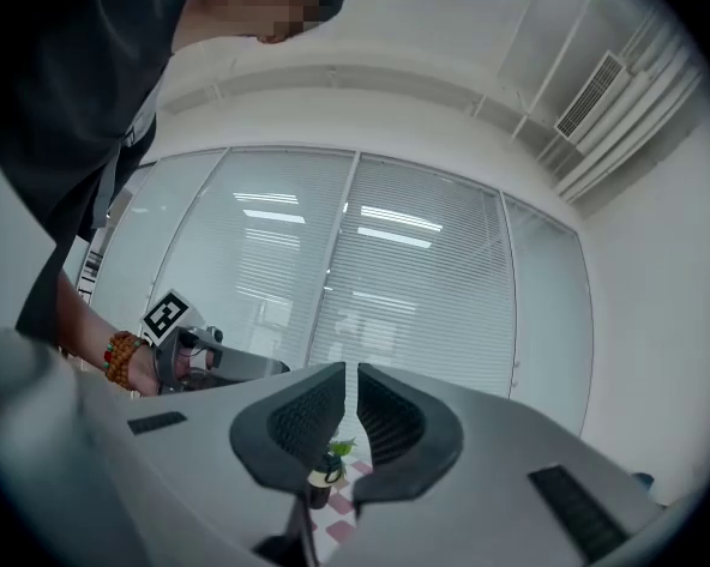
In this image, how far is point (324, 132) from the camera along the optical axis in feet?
3.893

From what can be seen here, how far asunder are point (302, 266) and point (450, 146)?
59.27 inches

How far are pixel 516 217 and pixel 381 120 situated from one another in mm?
1374

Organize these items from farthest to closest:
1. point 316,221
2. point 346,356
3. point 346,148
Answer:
1. point 346,148
2. point 316,221
3. point 346,356

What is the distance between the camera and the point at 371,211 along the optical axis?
0.998 metres

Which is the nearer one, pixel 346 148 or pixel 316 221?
pixel 316 221

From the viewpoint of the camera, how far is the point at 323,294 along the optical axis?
0.859 m

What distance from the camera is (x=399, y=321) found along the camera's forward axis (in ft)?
2.733

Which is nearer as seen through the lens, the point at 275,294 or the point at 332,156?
the point at 275,294

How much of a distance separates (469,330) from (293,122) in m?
2.067

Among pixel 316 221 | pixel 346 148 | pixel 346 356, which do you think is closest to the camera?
pixel 346 356

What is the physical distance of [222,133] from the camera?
1240 millimetres

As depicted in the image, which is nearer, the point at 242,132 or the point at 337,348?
the point at 337,348

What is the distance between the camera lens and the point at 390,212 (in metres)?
0.999

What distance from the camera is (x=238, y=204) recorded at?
1007 mm

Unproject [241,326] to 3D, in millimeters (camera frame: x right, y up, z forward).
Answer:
(-567, -219, 813)

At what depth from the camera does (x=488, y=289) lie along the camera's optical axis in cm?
88.2

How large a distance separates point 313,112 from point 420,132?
101.4 centimetres

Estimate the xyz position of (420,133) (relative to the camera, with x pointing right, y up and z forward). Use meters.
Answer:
(0.551, 1.260, 1.204)

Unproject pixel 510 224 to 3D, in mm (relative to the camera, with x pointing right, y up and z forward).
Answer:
(1078, 401, 991)

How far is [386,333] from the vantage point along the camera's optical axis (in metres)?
0.817

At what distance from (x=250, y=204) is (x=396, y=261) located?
3.194ft

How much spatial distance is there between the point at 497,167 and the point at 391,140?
3.075ft
